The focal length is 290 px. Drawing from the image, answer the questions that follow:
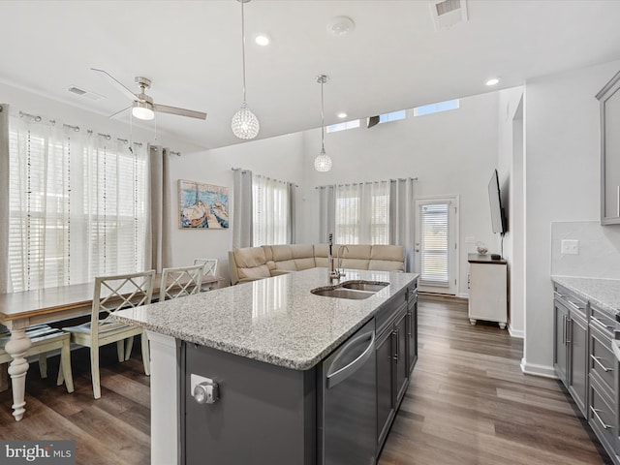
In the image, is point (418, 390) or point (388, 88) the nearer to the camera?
point (418, 390)

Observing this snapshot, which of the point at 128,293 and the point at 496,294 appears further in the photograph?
the point at 496,294

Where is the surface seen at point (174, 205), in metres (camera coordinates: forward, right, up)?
(4.33, -2.03, 0.40)

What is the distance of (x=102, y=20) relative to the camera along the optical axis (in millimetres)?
1910

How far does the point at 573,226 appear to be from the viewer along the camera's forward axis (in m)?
2.45

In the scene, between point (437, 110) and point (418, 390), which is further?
point (437, 110)

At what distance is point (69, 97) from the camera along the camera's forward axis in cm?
306

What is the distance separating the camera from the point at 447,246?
232 inches

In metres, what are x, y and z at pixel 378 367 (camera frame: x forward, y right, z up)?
(1.54, 0.36, -0.72)

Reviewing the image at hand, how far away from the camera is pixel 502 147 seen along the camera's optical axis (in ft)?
15.6

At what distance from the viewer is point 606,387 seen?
5.09ft

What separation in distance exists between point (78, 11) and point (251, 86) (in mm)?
1322

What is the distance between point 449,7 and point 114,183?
12.5 ft

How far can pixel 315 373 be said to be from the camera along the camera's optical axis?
38.4 inches

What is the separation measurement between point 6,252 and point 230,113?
2.56 m

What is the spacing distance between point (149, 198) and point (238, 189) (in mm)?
1766

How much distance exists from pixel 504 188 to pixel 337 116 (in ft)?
9.03

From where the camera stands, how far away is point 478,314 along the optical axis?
161 inches

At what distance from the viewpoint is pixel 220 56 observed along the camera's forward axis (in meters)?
2.31

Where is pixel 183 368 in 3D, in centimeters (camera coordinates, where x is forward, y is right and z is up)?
(118, -52, -56)

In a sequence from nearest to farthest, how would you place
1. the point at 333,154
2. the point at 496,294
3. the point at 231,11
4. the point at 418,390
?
the point at 231,11 < the point at 418,390 < the point at 496,294 < the point at 333,154

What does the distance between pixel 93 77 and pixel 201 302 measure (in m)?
2.49

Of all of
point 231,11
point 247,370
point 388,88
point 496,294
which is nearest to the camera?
point 247,370
